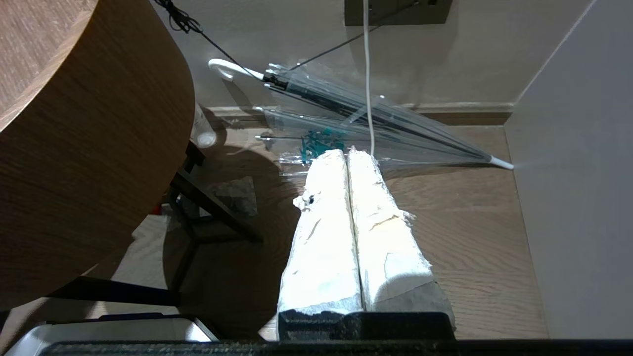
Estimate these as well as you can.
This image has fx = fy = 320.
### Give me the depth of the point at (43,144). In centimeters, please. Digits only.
20.5

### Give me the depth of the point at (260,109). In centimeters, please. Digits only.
79.9

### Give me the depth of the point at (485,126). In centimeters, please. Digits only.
79.5

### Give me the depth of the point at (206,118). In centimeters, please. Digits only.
83.1

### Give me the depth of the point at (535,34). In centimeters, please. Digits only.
54.5

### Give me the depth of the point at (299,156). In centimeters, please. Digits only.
80.1

